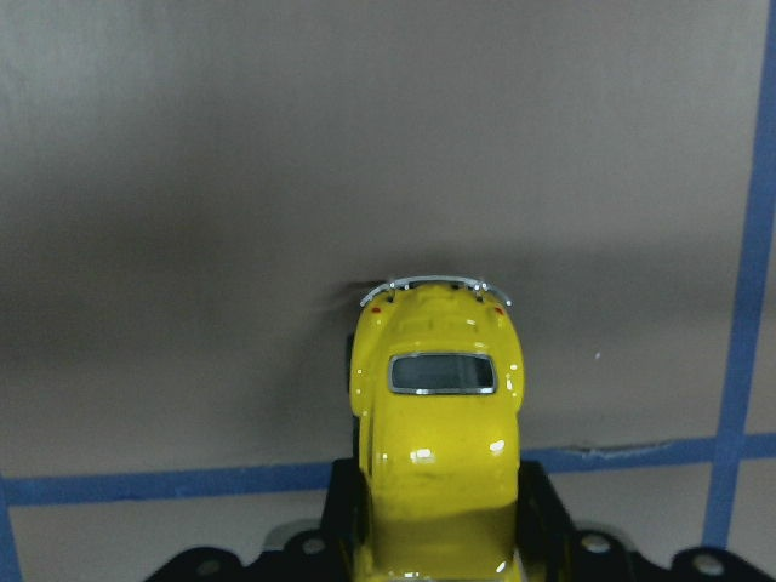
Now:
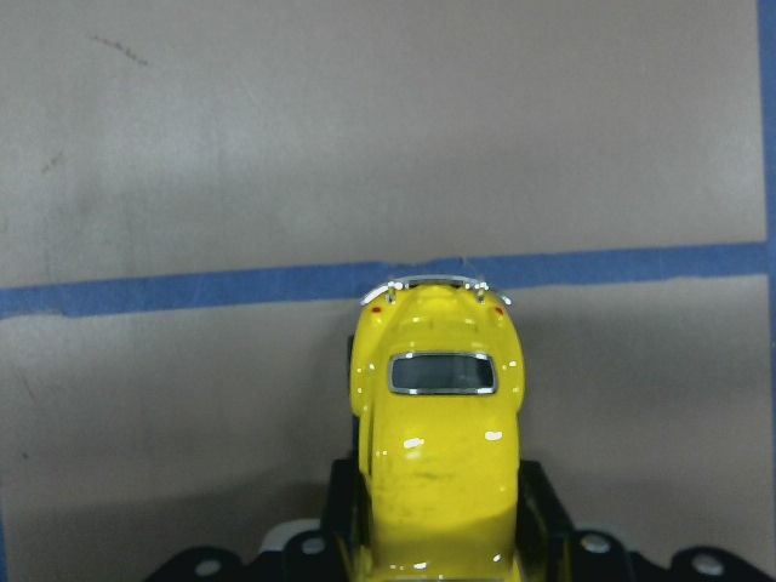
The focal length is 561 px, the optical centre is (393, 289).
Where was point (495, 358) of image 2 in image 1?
moved
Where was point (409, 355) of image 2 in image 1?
moved
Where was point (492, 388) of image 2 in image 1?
moved
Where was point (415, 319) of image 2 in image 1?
moved
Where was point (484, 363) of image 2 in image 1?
moved
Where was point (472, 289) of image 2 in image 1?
moved
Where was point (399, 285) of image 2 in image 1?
moved
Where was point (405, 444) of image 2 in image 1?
moved
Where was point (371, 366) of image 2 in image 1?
moved
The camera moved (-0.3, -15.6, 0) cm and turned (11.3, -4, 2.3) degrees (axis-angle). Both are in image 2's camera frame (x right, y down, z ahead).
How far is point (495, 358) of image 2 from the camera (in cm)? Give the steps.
In image 1: it moved, so can't triangulate
Depth ≈ 14.7 cm
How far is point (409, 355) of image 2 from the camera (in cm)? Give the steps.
In image 1: it moved, so can't triangulate
Depth ≈ 14.5 cm
